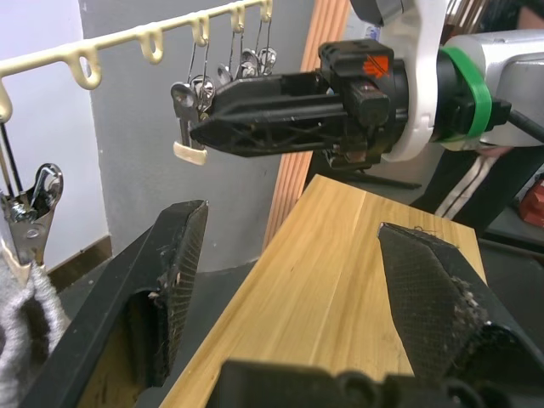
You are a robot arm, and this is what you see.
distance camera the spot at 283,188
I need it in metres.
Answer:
It's 0.648 m away.
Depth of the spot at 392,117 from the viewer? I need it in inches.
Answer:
Somewhere near 6.1 in.
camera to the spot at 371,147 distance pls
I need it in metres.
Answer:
The camera is 0.162 m from the spot at 371,147.
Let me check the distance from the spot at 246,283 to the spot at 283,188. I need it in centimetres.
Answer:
It comes to 26.9 cm.
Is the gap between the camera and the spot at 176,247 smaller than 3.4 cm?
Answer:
No
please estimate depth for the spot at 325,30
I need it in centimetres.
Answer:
Somewhere near 53.8 cm.
